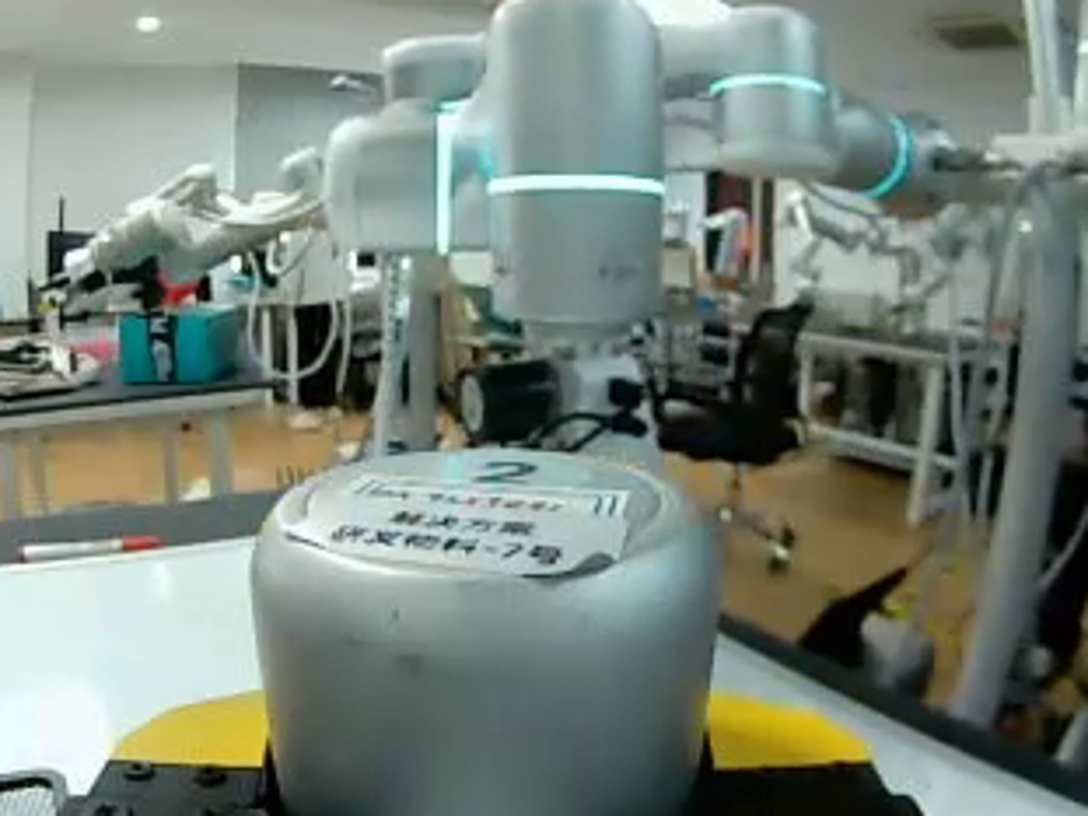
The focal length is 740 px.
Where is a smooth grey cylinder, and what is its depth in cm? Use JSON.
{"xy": [575, 92], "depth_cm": 36.3}
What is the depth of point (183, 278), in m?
1.670
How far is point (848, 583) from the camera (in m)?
2.228
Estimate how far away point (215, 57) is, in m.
4.536
